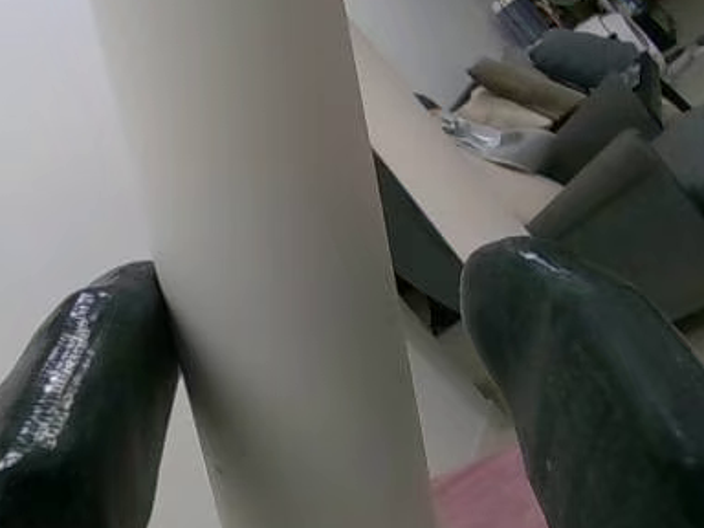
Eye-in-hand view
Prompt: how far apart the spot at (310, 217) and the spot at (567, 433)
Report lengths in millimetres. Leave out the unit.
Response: 35

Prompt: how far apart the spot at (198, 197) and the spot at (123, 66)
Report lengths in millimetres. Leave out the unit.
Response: 17

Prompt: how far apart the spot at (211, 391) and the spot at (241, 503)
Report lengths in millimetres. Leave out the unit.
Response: 15

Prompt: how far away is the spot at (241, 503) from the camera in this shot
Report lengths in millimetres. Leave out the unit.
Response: 92

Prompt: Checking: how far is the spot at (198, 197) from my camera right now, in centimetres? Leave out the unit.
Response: 8.2

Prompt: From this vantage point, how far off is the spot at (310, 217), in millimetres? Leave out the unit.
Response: 83

